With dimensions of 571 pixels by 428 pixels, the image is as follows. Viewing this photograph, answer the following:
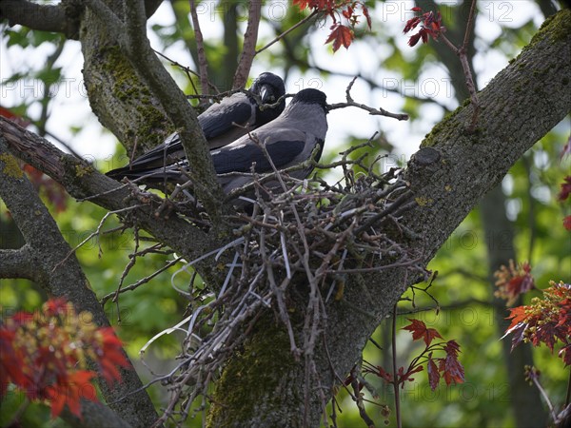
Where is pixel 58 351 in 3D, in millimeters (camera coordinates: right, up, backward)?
(-753, -456, -5059)

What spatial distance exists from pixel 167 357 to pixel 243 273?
1221 centimetres

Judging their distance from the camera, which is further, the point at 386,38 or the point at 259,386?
the point at 386,38

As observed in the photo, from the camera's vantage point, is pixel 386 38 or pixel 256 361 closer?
pixel 256 361

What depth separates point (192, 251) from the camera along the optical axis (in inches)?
297

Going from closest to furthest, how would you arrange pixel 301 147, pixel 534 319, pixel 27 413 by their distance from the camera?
pixel 534 319 → pixel 301 147 → pixel 27 413

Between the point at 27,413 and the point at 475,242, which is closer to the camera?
the point at 27,413

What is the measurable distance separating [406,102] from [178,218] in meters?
16.5

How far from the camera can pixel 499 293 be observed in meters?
13.0

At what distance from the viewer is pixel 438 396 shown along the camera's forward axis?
2166 cm

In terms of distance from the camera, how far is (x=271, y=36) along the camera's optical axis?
2348cm

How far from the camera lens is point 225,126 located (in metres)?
11.1

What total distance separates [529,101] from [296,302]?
1.85m

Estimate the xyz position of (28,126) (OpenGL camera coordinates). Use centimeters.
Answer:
(-301, 102, -1783)

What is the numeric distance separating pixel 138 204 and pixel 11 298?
16.3m

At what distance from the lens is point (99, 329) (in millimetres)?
5590

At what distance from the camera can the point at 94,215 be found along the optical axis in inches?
760

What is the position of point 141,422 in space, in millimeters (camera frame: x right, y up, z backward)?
(-710, -1029, -7516)

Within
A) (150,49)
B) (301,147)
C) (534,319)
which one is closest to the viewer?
(150,49)

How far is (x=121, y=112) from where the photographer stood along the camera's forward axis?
982cm

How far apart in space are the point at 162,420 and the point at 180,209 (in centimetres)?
184

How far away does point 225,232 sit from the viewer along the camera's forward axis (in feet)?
24.7

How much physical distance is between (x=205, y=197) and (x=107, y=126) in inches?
129
